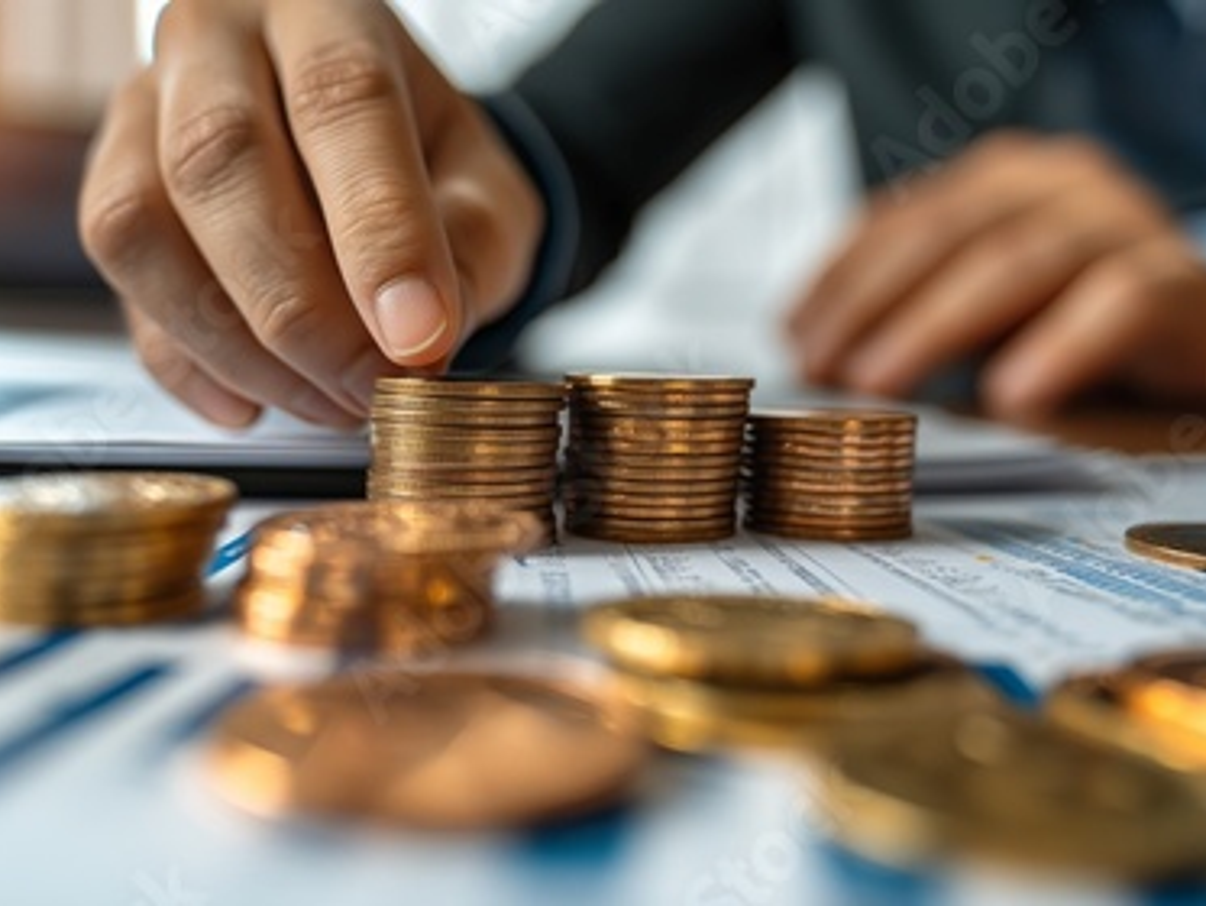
1. How far does the short coin stack at (379, 574) lie from the point of view of this shot?
5.5 inches
2. If you measured the copper coin at (428, 749) with a tape, what would you get along its longest side?
1.0 inches
3. What's the end-to-end length of the short coin stack at (379, 574)?
0.9 inches
